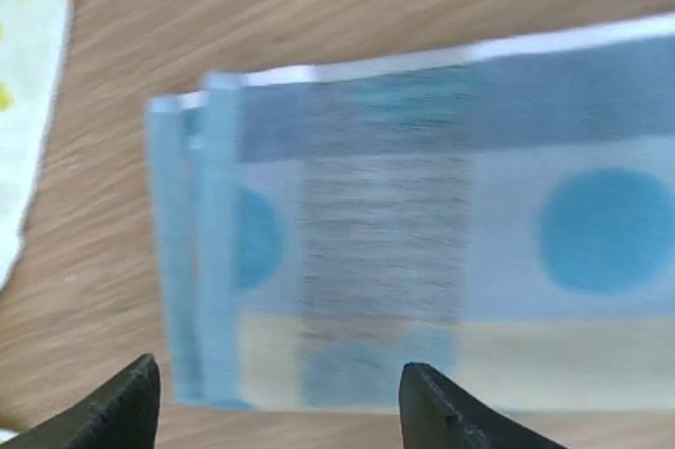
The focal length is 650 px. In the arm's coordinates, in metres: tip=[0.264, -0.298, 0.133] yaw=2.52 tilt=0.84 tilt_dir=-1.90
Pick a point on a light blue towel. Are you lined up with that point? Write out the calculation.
Light blue towel: at (570, 221)
Going straight down, the gripper lands at: (373, 323)
Error right in the picture ~ 0.069 m
Error up in the picture ~ 0.039 m
Picture right, in the arm's axes = (cos(yaw), sin(yaw)) = (cos(2.52), sin(2.52)) = (-0.813, 0.582)
Picture up, in the arm's axes = (-sin(yaw), cos(yaw)) = (-0.582, -0.813)
Move = error right * picture right + error up * picture up = 0.069 * (-0.813, 0.582) + 0.039 * (-0.582, -0.813) = (-0.079, 0.008) m
New position = tip + move = (0.264, -0.298) + (-0.079, 0.008) = (0.185, -0.290) m
Distance to move = sqrt((-0.079)**2 + 0.008**2) = 0.079 m
Lined up (within 0.02 m)? 0.079 >= 0.02, so no
